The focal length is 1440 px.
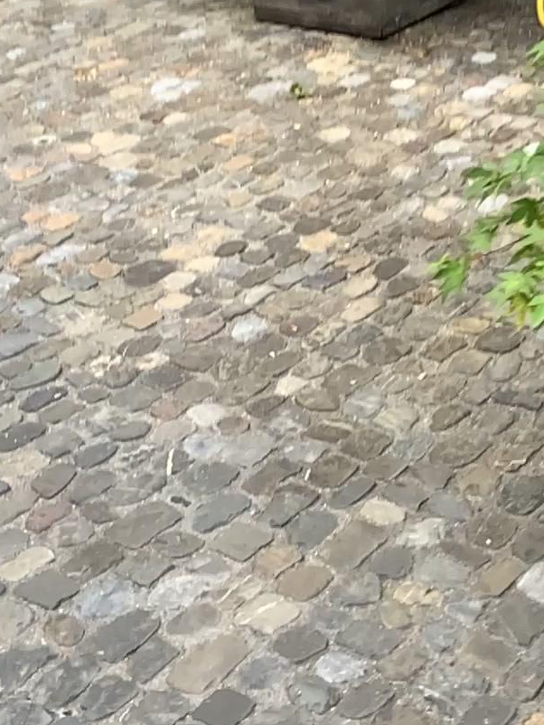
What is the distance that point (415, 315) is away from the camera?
3192 mm

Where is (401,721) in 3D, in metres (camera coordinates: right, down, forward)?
(0.19, 0.52, 2.10)

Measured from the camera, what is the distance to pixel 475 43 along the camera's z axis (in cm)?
487

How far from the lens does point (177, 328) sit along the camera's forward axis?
322 centimetres

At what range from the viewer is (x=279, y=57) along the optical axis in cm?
491

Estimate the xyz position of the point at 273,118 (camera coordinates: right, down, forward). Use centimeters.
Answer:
(0, -74, 439)

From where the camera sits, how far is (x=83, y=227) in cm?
376

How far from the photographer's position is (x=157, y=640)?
7.56 ft

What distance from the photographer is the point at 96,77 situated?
4.83 metres

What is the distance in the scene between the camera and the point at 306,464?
2.70 meters

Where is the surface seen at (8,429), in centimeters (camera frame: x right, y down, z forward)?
(-53, 14, 289)

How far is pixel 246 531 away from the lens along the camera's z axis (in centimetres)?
253
